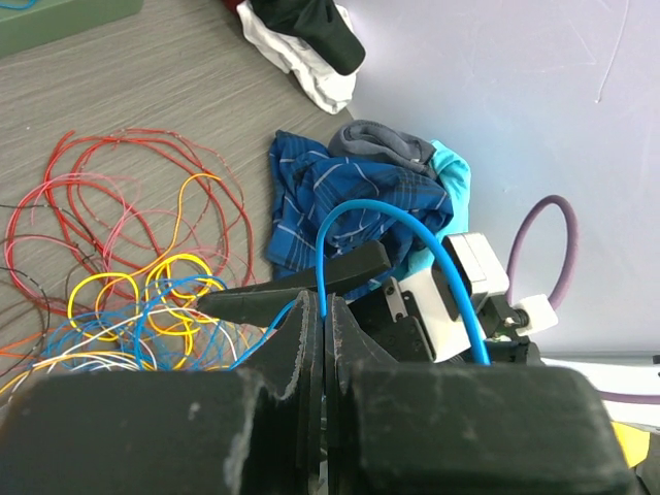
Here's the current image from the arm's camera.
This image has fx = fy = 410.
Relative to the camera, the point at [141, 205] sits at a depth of 47.1 centimetres.
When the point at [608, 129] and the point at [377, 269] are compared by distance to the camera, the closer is the point at [377, 269].
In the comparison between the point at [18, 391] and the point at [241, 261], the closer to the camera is the point at [18, 391].
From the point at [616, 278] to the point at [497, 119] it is 30.9 centimetres.
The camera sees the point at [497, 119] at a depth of 59.5 centimetres.
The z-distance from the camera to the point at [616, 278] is 62.0 centimetres.
